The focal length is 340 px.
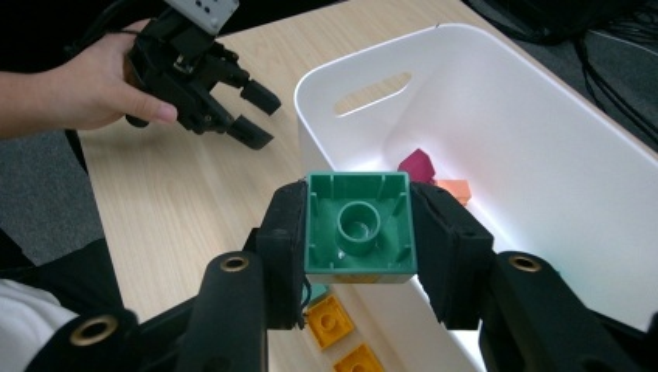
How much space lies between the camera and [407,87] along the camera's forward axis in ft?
1.040

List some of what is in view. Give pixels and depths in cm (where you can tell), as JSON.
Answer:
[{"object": "orange-pink block", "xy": [452, 188]}, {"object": "green block", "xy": [357, 225], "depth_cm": 10.5}, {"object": "dark pink block", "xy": [416, 165], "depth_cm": 33.6}]

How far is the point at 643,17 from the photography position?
171.1 centimetres

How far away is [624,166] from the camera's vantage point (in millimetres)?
227

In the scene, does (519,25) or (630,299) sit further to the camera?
(519,25)

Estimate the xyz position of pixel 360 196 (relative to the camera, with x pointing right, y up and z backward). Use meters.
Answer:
(0.010, -0.003, -0.109)

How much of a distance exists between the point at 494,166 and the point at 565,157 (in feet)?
0.226

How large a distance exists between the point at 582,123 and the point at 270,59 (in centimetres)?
36.8

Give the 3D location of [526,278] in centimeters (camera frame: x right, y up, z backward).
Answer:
(3.7, -1.7, -6.3)

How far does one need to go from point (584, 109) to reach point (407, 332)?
0.198 meters

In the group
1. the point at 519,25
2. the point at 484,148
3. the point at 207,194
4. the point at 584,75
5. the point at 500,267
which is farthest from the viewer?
the point at 519,25

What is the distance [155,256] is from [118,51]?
18.3 cm

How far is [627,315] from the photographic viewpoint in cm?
25.8

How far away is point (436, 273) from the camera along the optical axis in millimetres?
80

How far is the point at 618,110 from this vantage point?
1.370m

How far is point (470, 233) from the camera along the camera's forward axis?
0.072 metres

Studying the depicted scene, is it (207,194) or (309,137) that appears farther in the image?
(207,194)

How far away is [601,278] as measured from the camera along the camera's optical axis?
270mm
